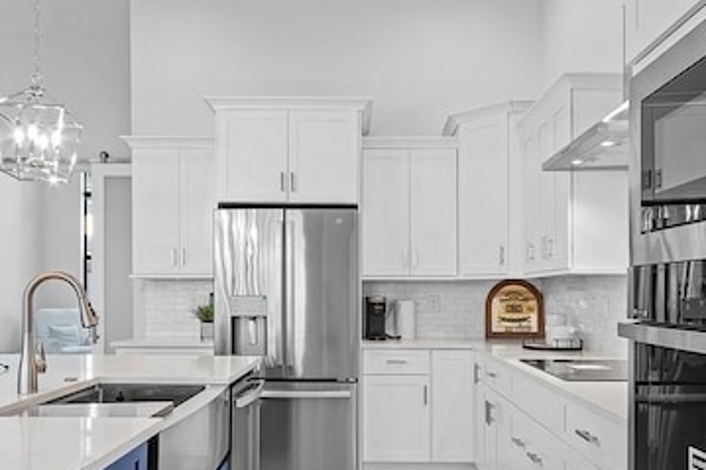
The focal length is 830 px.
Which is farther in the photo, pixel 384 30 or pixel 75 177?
pixel 75 177

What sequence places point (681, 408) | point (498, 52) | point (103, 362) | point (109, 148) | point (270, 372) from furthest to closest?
point (109, 148), point (498, 52), point (270, 372), point (103, 362), point (681, 408)

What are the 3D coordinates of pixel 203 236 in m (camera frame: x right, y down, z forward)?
(-1.02, 0.02, 5.87)

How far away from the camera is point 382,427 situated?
5.32 metres

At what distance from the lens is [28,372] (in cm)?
259

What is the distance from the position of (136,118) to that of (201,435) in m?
3.84

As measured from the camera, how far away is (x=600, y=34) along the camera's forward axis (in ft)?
14.9

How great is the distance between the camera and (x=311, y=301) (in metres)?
5.16

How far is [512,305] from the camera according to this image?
5.80 m

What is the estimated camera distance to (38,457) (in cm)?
164

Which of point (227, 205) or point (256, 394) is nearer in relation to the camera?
point (256, 394)

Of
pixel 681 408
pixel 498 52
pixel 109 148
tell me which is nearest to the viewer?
pixel 681 408

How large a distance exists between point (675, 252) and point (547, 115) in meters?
3.09

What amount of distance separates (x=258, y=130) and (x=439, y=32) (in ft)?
5.37

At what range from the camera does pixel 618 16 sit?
4211 millimetres

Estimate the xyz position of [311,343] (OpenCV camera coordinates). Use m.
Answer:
(-0.25, 0.67, 5.15)

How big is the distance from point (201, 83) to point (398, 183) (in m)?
1.65

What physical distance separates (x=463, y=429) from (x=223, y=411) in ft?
7.97

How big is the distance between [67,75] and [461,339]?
4.07 metres

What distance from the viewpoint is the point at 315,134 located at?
538 centimetres

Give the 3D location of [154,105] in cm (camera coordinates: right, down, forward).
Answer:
(-141, -92, 618)

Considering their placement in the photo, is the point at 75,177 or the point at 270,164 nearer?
the point at 270,164

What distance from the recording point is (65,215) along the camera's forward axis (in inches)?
291
